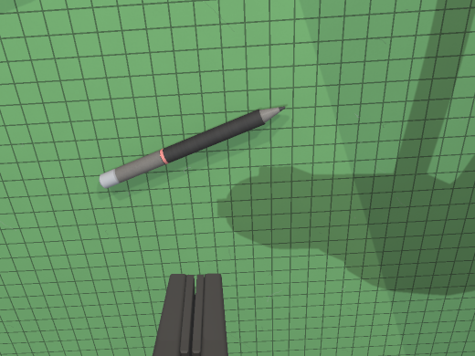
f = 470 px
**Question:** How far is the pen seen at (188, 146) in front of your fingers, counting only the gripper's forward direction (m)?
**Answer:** 0.080

